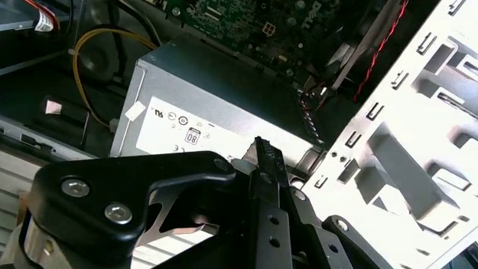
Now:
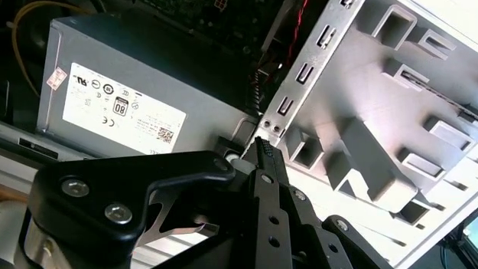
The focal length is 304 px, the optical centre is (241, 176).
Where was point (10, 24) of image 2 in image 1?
[71, 51]
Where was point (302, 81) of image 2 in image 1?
[371, 118]
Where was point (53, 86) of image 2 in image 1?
[130, 118]
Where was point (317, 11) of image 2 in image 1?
[390, 54]
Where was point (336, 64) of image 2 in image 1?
hidden
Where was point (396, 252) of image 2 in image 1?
[420, 261]
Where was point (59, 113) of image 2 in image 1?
[133, 141]
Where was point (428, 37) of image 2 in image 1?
[466, 61]
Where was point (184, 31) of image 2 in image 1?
[230, 54]
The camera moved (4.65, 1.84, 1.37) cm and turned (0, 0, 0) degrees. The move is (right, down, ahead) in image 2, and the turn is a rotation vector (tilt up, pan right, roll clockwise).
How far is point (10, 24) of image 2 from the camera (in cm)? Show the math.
Same point in image 1: (71, 51)
Lens distortion: small
Without the rotation = (71, 51) rotated by (0, 0, 0) degrees = (71, 51)
Shift in x = 71 − 10 = 61 px
Pixels from centre = 71 − 241 = -170 px
Depth = (focal length × move right − pixels from centre × move ahead) ÷ shift = (304 × 4.65 − (-170) × 1.37) ÷ 61 = (1413.6 − (-232.9)) ÷ 61 = 1646.5 ÷ 61 = 27.0 cm
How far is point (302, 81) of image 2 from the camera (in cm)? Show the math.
Same point in image 1: (371, 118)
Lens distortion: small
Without the rotation = (371, 118) rotated by (0, 0, 0) degrees = (371, 118)
Shift in x = 371 − 302 = 69 px
Pixels from centre = 371 − 241 = 130 px
Depth = (focal length × move right − pixels from centre × move ahead) ÷ shift = (304 × 4.65 − 130 × 1.37) ÷ 69 = (1413.6 − 178.1) ÷ 69 = 1235.5 ÷ 69 = 17.9 cm
